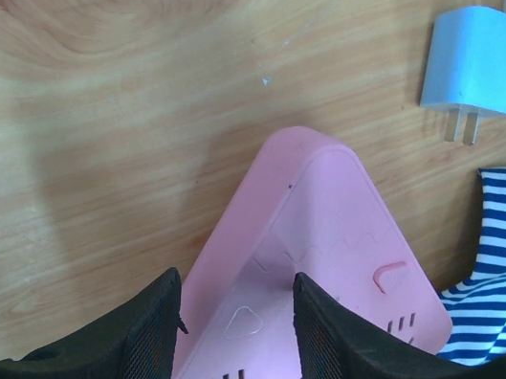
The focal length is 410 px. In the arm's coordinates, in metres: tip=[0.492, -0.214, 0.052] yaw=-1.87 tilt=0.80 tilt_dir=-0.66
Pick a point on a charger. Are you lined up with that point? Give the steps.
Charger: pixel (480, 36)
Where the gripper would land if lowered vertically: (234, 273)
Gap right in the picture ≈ 0.117 m
Gap up in the picture ≈ 0.097 m
Picture right, in the arm's axes = (cos(yaw), sin(yaw)) = (cos(-1.87), sin(-1.87)) = (-0.295, -0.956)
Picture up, in the arm's axes = (-sin(yaw), cos(yaw)) = (0.956, -0.295)
Move = gap right · picture right + gap up · picture up = 0.117 · (-0.295, -0.956) + 0.097 · (0.956, -0.295) = (0.058, -0.140) m
Target = tip + move = (0.492, -0.214) + (0.058, -0.140) = (0.550, -0.354) m
Distance to move = √(0.058² + (-0.140)²) = 0.152 m
Lined up (within 0.02 m)? 0.152 ≥ 0.02, so no
